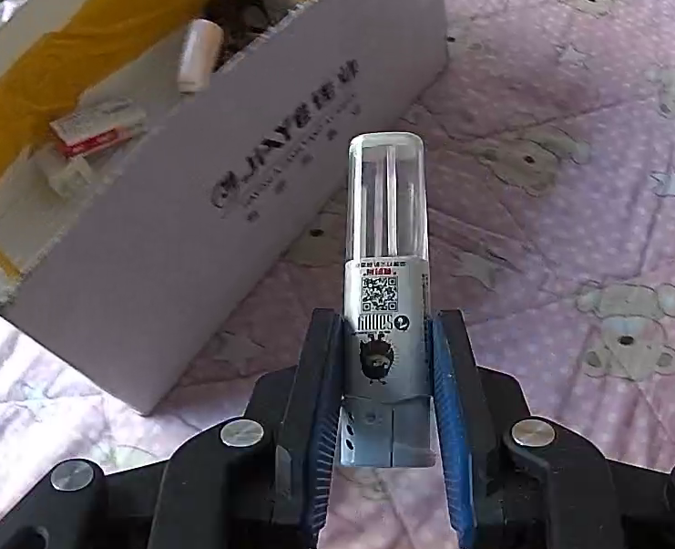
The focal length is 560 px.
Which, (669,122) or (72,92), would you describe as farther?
(72,92)

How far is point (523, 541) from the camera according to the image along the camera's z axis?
7.0 centimetres

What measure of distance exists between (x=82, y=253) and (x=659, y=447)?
0.26m

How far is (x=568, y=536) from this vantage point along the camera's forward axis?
0.193 feet

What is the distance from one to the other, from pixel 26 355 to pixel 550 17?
17.42 inches

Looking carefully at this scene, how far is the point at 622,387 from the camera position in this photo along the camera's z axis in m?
0.24

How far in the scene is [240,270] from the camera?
282mm

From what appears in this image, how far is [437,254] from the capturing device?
11.59 inches

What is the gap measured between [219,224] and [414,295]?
149 millimetres

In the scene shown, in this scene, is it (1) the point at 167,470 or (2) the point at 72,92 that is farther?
(2) the point at 72,92

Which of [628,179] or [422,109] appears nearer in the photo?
[628,179]

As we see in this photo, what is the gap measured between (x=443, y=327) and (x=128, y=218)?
14.1 cm

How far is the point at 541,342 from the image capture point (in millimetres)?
260

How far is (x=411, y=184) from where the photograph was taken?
5.32 inches

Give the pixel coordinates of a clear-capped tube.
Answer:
(387, 255)

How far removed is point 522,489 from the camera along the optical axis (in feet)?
0.24

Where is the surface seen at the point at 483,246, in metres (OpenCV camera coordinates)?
(0.077, -0.014, 0.292)

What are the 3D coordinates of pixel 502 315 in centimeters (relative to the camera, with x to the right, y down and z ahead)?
(8.1, 2.2, 27.1)
